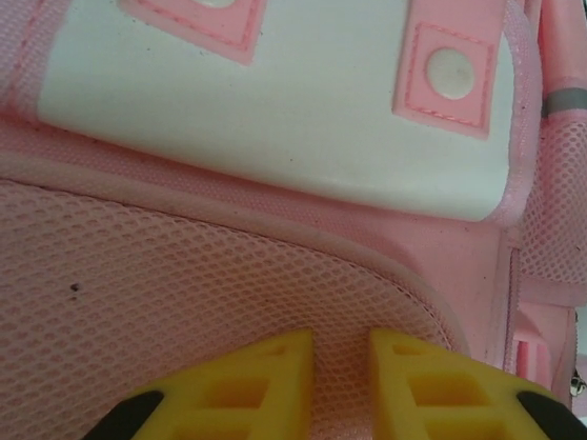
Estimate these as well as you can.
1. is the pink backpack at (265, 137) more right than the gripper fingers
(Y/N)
N
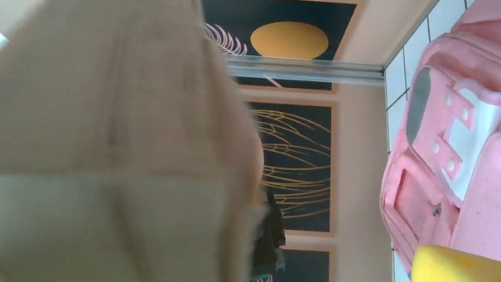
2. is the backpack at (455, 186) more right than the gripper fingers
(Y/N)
Y
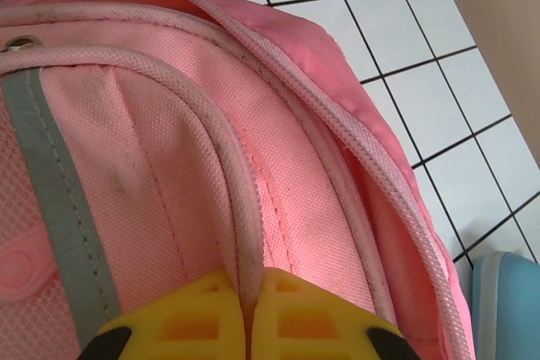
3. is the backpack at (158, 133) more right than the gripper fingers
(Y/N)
N
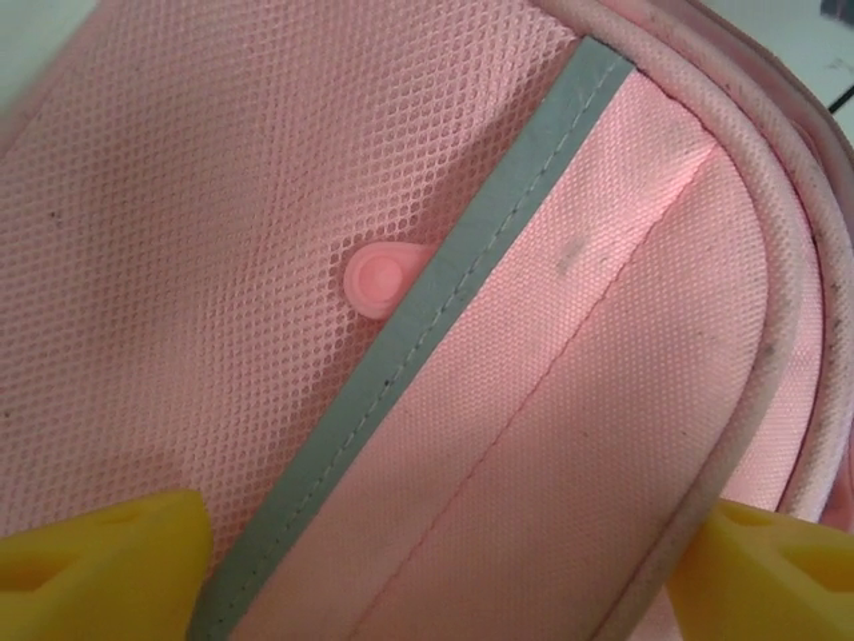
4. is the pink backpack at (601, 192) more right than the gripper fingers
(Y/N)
Y
